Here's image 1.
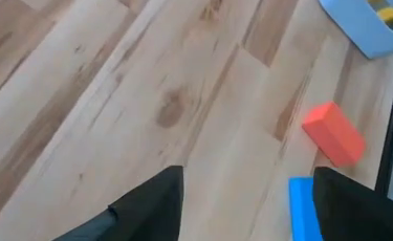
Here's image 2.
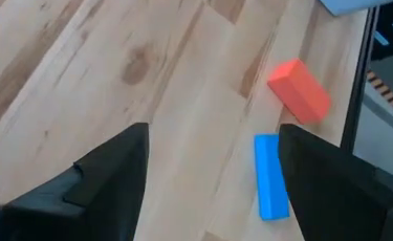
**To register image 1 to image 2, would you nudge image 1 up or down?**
up

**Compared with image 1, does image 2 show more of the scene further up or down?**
down

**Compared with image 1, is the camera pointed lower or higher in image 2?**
lower

